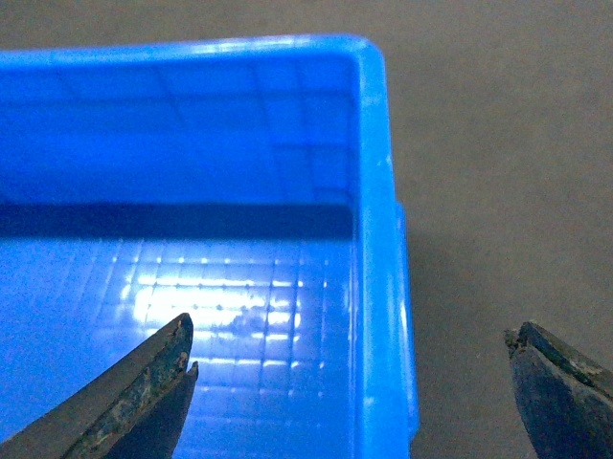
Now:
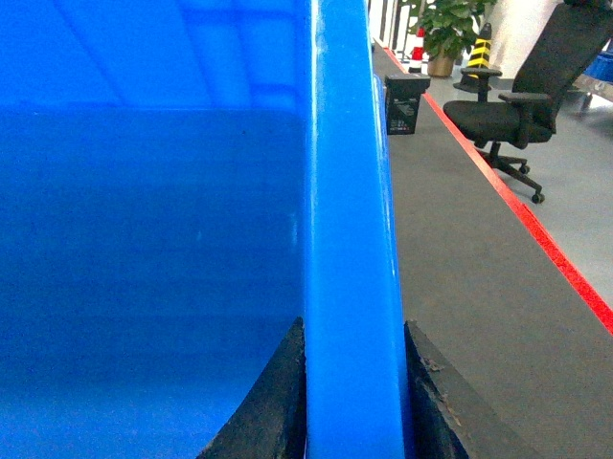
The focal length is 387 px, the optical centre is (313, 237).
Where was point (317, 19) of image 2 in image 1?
moved
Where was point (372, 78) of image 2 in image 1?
moved
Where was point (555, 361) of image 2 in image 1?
out of view
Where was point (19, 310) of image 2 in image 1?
out of view
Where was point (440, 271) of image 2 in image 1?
[520, 116]
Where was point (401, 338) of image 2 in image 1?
on the gripper
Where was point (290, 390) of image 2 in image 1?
on the gripper
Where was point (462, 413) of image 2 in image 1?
on the gripper
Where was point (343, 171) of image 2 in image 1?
moved
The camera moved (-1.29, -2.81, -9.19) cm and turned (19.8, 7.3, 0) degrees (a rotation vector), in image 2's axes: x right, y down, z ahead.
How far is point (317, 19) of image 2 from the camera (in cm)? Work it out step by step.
Match in image 1: it moved, so can't triangulate
Estimated depth ≈ 10.3 cm
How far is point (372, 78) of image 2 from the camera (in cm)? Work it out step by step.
Match in image 1: it moved, so can't triangulate
Estimated depth ≈ 9.6 cm
